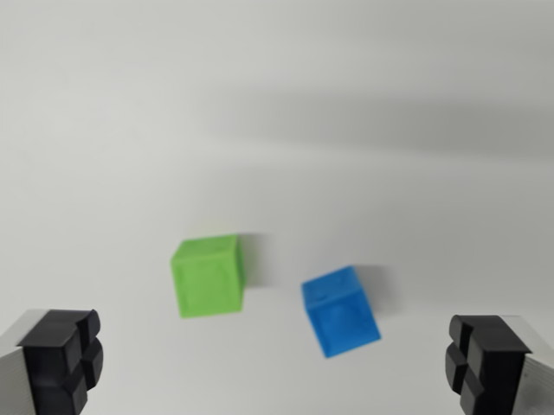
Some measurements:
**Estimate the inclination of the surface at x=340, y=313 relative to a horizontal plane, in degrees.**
4 deg

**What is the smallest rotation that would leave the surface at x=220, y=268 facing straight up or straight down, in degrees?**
2 deg

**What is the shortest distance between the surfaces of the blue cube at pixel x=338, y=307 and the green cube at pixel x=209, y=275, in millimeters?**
55 millimetres

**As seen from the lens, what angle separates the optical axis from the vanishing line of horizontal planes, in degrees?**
76 deg

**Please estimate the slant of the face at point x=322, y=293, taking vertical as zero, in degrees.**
2 deg

